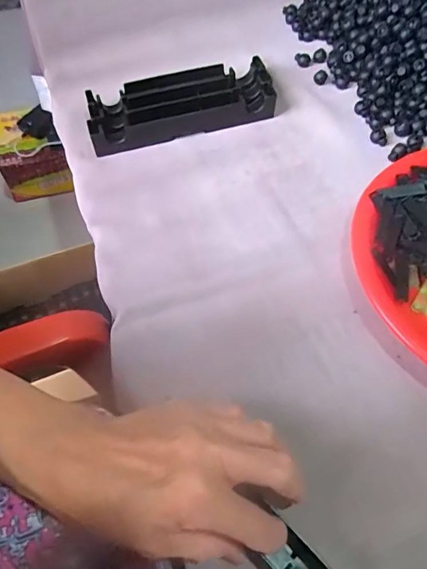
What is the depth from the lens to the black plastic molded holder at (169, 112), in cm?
46.9
